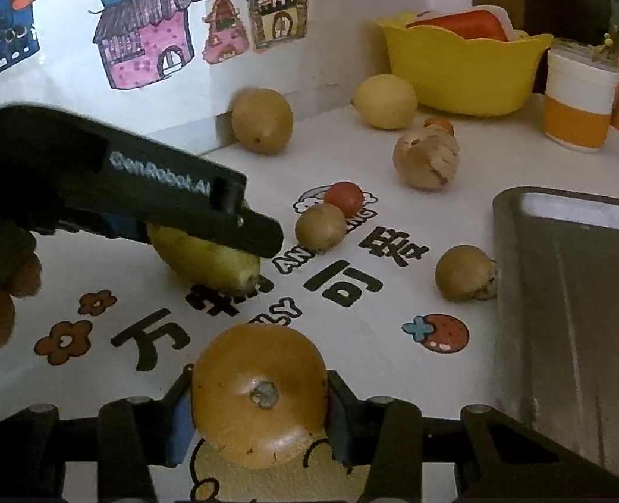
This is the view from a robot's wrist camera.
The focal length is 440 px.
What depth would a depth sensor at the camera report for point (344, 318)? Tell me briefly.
Point (344, 318) sits about 8.2 inches away.
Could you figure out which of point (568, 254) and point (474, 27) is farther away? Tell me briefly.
The more distant is point (474, 27).
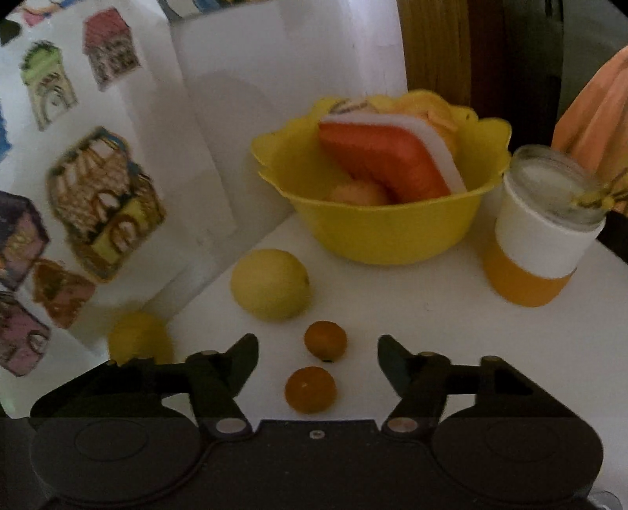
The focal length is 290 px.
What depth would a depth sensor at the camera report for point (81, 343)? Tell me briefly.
Point (81, 343) sits about 7.1 inches away.
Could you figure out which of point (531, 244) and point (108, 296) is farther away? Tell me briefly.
The more distant is point (108, 296).
